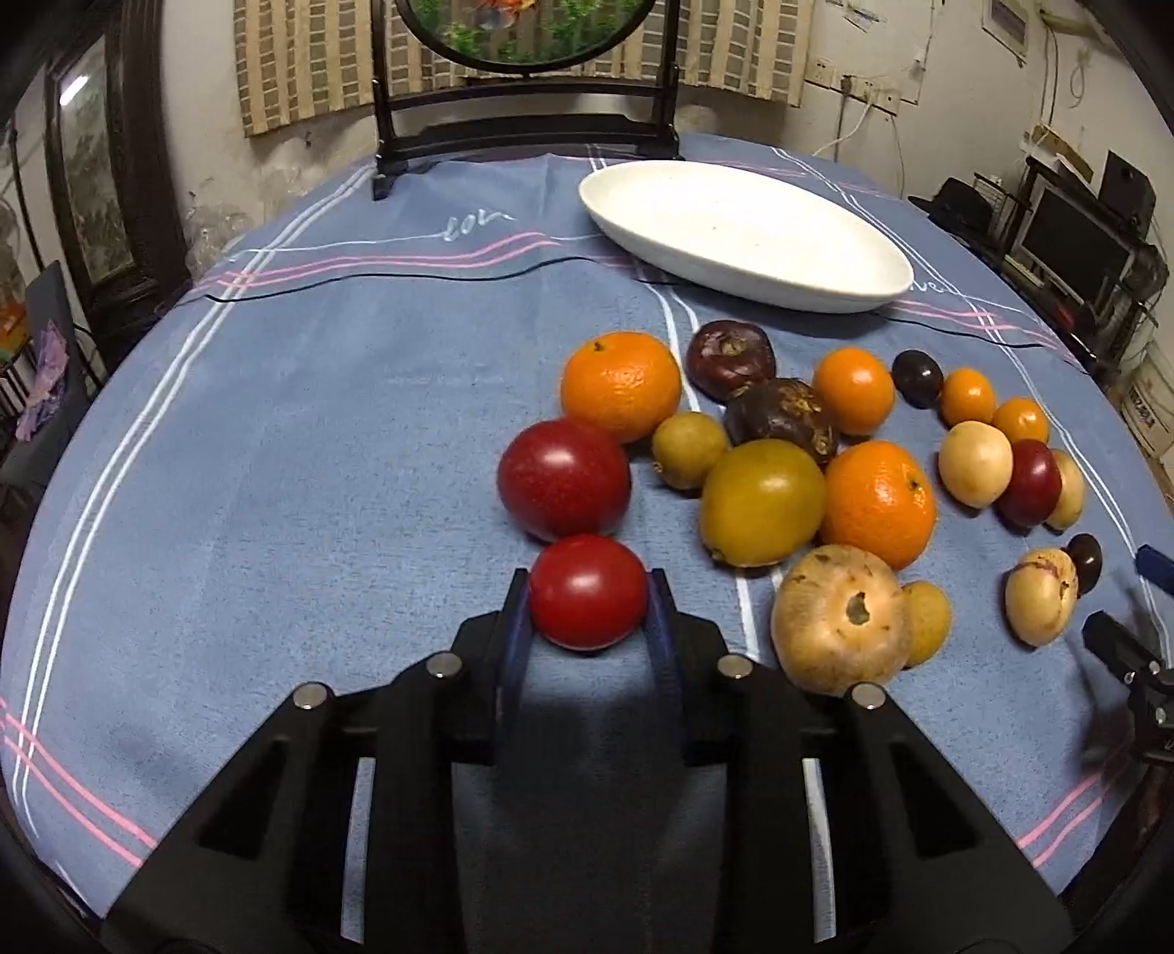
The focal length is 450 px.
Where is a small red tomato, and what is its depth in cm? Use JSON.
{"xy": [587, 591], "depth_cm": 10.5}
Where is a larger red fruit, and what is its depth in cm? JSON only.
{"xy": [563, 478], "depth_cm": 12.1}
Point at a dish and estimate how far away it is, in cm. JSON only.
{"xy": [742, 231], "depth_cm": 31.1}
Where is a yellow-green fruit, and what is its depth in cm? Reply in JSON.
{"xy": [763, 503], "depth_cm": 12.0}
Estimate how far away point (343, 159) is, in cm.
89.2
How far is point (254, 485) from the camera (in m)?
0.15
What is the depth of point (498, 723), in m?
0.07
